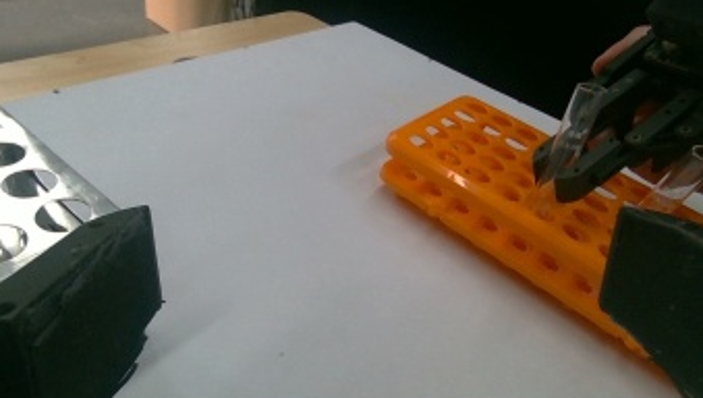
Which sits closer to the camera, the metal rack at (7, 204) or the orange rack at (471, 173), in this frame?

the metal rack

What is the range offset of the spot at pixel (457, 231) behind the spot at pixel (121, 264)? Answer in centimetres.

about 23.1 centimetres

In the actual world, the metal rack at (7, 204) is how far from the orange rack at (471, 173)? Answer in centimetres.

about 25.3 centimetres

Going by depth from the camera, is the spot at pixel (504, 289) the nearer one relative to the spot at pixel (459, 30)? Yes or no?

yes

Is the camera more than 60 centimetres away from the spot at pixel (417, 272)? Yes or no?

no

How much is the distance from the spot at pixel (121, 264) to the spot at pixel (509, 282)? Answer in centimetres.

about 26.7 centimetres

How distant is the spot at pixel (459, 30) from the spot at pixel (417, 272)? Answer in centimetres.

about 102.7 centimetres

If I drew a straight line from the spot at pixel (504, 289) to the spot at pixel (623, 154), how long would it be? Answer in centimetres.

about 10.4 centimetres

